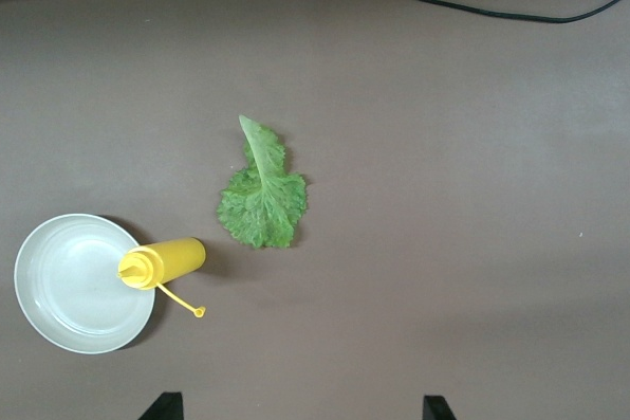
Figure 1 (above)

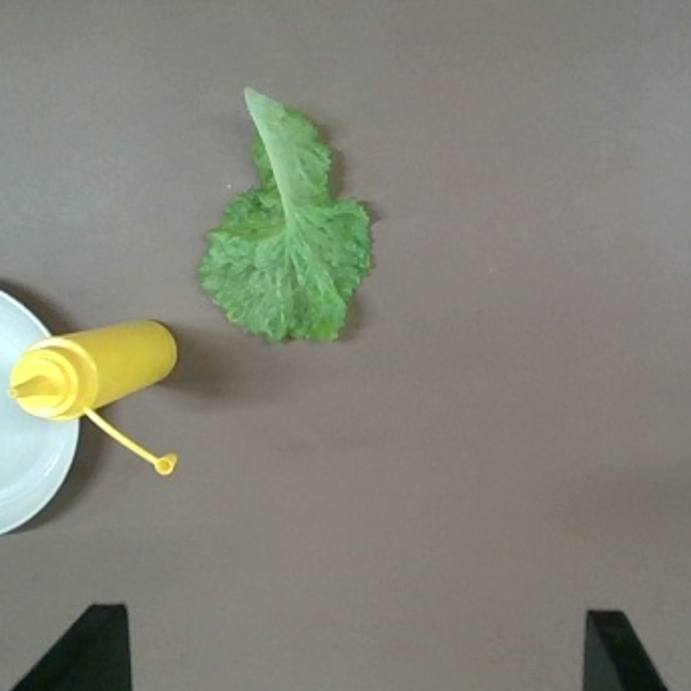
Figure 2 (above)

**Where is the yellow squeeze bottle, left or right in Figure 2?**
left

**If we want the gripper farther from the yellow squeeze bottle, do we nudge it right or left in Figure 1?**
right

